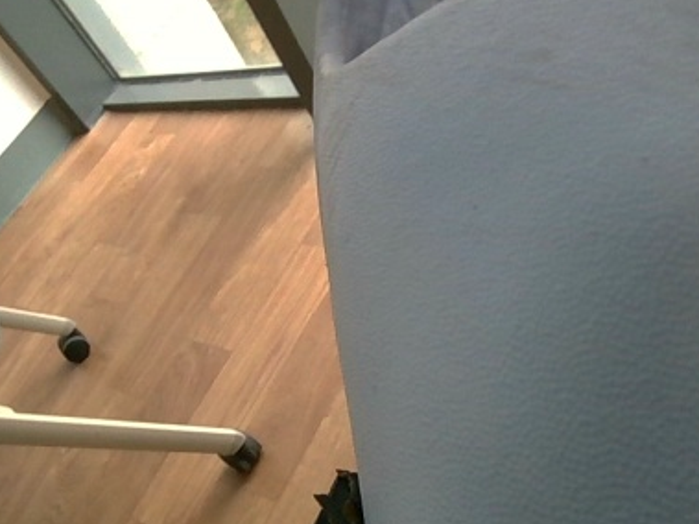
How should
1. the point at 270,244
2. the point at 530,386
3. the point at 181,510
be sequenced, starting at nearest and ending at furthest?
the point at 530,386, the point at 181,510, the point at 270,244

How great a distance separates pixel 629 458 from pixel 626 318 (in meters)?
0.013

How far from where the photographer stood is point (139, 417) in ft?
3.453

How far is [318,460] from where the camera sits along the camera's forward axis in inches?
34.49

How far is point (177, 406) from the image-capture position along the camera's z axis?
103.5 cm

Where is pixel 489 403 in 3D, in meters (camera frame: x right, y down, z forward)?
(0.013, 0.013, 0.069)

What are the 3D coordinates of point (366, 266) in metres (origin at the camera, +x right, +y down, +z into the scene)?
(0.002, 0.001, 0.077)

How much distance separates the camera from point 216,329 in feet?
3.655

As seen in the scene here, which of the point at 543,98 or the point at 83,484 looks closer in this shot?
the point at 543,98

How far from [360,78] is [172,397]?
1.029m

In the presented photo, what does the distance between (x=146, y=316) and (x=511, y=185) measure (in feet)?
3.933

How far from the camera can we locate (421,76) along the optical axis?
75 millimetres

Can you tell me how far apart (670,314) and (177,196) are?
140.5 centimetres

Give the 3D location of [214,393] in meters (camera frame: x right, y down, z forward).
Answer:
(-0.191, 0.187, 1.024)

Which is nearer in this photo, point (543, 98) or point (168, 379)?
point (543, 98)

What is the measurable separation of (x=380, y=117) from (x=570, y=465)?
0.039 metres

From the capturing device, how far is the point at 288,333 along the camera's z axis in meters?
1.046

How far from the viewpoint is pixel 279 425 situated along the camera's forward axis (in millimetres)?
938

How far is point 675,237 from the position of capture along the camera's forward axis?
7.2 cm

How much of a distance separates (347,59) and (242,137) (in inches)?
55.79

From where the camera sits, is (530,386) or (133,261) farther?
(133,261)

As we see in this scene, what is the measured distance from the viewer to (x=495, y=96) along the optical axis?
0.232 feet

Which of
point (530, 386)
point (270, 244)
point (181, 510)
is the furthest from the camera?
point (270, 244)
